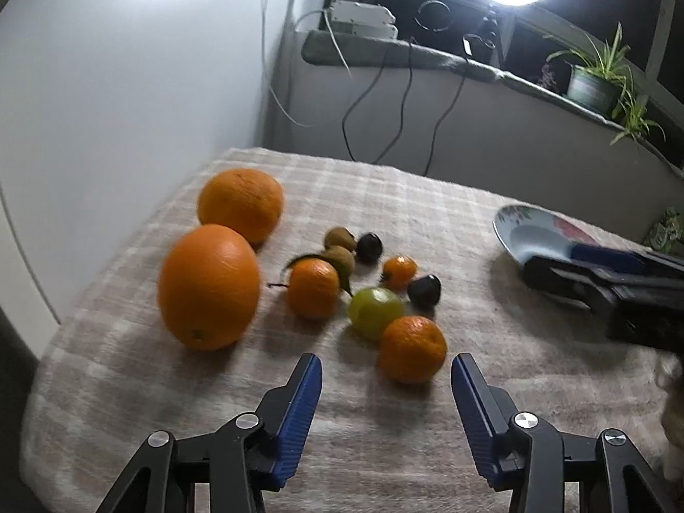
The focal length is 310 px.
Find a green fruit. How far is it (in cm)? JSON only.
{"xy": [374, 307], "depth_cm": 18.7}
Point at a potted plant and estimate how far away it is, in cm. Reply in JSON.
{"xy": [598, 81], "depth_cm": 54.8}
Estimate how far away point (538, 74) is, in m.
1.088
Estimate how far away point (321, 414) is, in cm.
15.0
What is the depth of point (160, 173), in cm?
26.5
